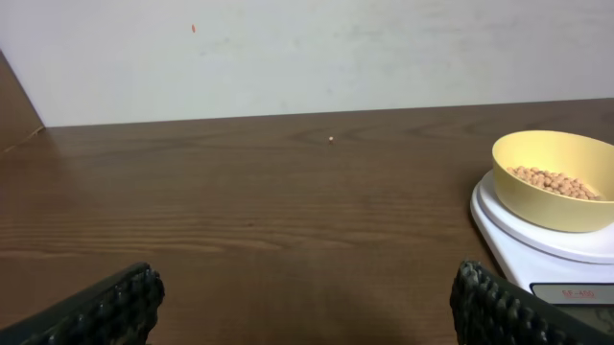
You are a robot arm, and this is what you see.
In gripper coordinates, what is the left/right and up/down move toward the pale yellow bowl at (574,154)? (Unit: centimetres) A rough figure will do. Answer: right 27 and down 5
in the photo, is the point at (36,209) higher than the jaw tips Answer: yes
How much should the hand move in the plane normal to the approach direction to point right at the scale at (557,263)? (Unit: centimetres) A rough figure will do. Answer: right 21 and down 11
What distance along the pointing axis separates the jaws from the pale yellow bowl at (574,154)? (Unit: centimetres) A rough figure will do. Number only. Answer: 22
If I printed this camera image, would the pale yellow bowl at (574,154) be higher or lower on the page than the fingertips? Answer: higher
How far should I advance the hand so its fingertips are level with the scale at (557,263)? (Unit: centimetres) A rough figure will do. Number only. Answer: 13
